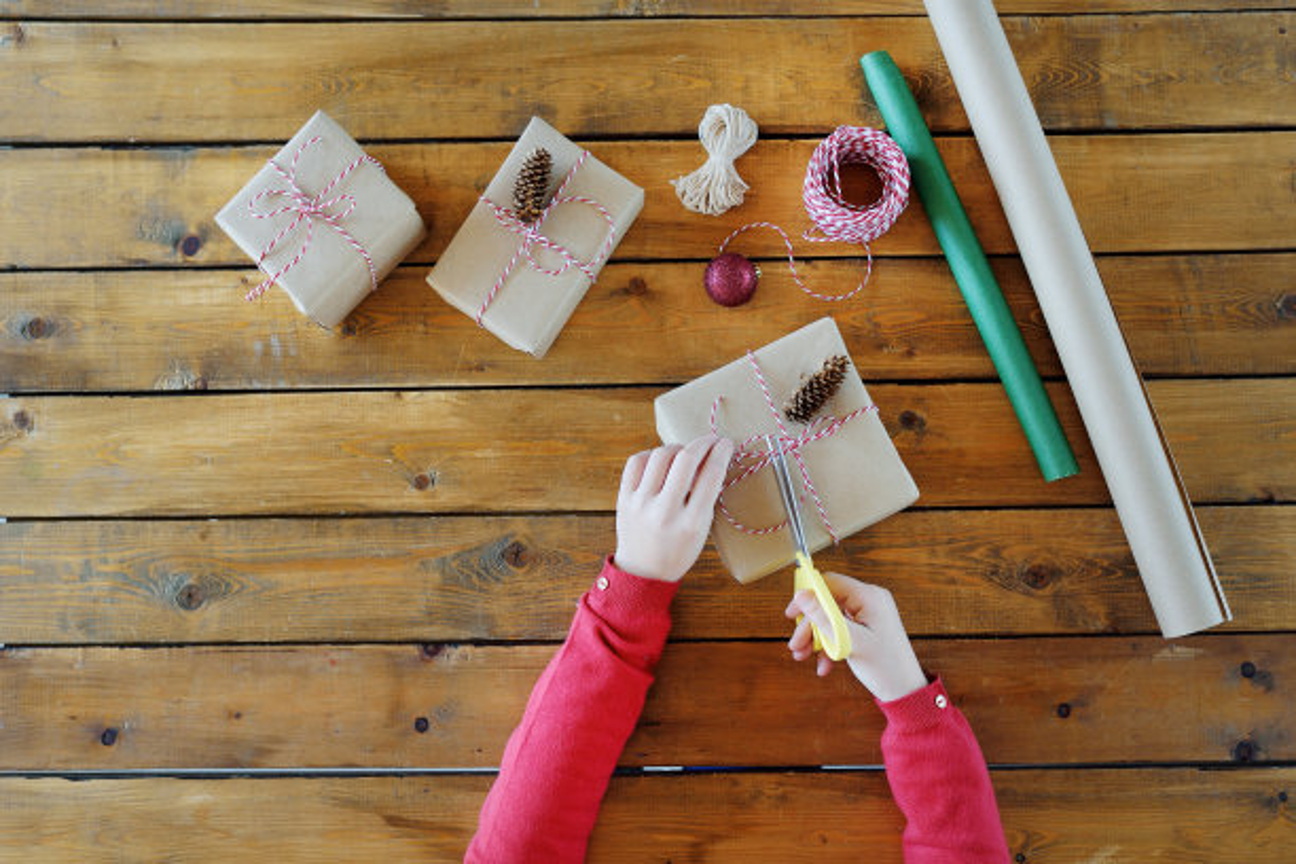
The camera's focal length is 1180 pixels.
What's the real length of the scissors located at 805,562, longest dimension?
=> 198 millimetres
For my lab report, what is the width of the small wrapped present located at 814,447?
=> 168 millimetres
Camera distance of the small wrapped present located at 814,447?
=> 1071 millimetres
